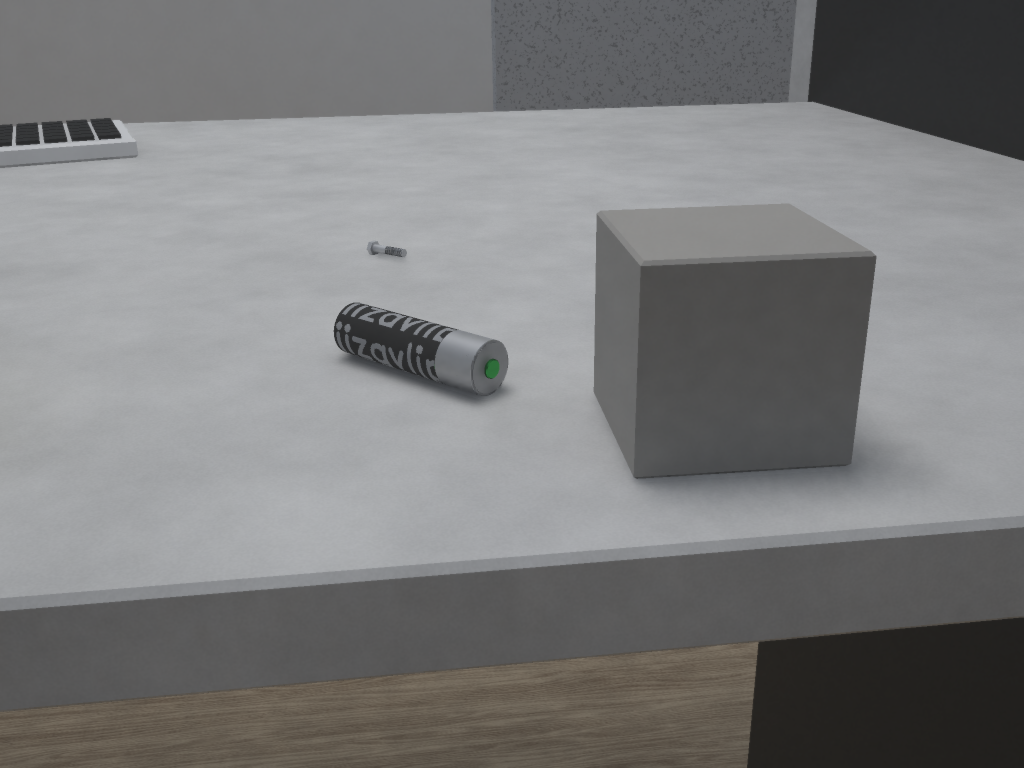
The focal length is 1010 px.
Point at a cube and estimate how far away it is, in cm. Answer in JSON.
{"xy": [729, 338], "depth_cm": 25.4}
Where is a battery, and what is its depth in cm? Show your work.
Location: (422, 348)
Endpoints: (412, 373), (428, 322)
Size in pixels = sqrt((428 - 412)^2 + (373 - 322)^2) = 53 px
Real size ≈ 1.7 cm
Distance = focal length * real size / size in pixels = 1010 * 1.7 / 53 = 32.4 cm
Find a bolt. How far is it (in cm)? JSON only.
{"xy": [387, 250], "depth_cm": 48.1}
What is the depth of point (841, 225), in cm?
53.0
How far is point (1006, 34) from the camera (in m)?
0.71
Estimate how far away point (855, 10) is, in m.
0.93
